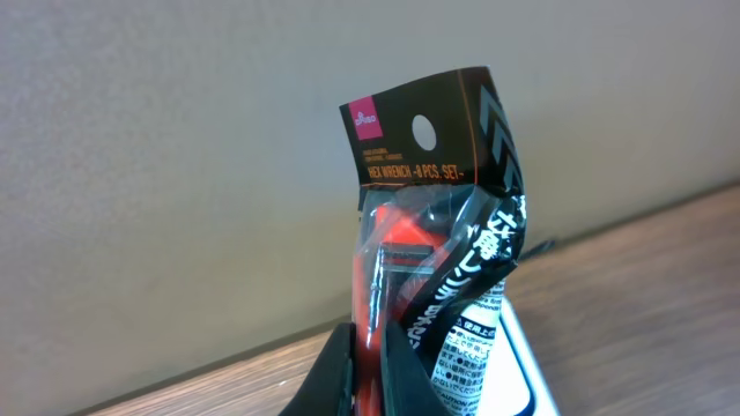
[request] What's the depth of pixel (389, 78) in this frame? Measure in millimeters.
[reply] 213 millimeters.
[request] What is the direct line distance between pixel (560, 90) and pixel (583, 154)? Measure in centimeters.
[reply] 8.0 centimeters.
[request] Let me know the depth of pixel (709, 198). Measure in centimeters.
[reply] 40.6 centimeters.
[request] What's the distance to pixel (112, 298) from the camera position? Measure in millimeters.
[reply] 273 millimeters.
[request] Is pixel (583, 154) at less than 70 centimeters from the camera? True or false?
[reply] True.
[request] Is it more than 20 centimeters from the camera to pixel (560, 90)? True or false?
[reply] True.
